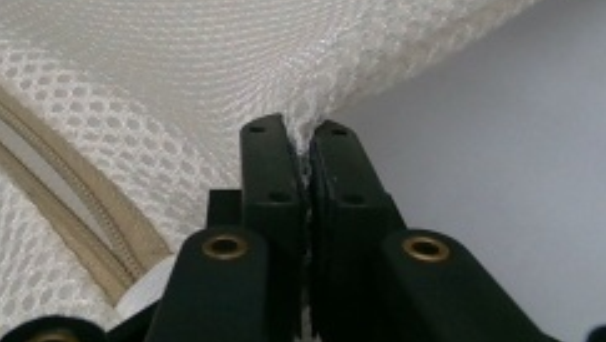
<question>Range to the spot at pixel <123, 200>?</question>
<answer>10.5 cm</answer>
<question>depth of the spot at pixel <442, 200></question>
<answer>16.9 cm</answer>
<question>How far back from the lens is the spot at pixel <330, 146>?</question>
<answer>9.5 cm</answer>
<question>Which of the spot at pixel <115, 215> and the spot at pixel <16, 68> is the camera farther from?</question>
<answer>the spot at pixel <16, 68></answer>
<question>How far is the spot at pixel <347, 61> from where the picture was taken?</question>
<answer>12.1 cm</answer>
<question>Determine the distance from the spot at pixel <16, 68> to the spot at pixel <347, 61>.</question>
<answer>8.1 cm</answer>
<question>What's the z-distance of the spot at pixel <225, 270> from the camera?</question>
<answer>6.6 cm</answer>
